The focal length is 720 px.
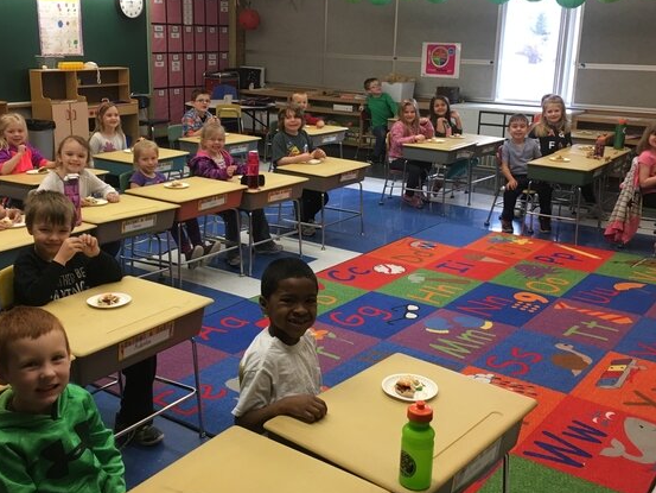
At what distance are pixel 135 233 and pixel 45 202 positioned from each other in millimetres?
1496

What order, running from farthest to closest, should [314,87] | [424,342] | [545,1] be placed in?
[314,87] → [545,1] → [424,342]

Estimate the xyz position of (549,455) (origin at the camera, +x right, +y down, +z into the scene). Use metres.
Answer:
(0.99, 0.93, 3.27)

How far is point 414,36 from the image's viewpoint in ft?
37.1

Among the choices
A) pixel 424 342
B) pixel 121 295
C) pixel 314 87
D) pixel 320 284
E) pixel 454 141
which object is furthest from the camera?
pixel 314 87

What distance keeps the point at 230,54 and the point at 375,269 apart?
8.25 m

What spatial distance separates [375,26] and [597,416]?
361 inches

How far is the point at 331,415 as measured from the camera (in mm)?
2051

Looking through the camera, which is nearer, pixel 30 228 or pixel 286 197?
pixel 30 228

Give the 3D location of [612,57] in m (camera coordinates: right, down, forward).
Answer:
(3.80, -2.52, 9.67)

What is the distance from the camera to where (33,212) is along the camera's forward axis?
9.81 ft

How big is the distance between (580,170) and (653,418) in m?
3.18

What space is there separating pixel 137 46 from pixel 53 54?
1.53 meters

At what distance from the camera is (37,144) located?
891 centimetres

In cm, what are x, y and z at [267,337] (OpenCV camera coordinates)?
(-19, 29, 226)

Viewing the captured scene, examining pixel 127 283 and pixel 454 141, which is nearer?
pixel 127 283

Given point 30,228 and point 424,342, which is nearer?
point 30,228

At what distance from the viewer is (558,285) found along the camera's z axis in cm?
557

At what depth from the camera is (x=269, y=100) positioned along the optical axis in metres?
11.6

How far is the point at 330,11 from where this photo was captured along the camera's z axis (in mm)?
12076

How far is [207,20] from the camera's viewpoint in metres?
12.3

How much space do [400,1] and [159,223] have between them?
26.0 ft

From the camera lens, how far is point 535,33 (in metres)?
10.3
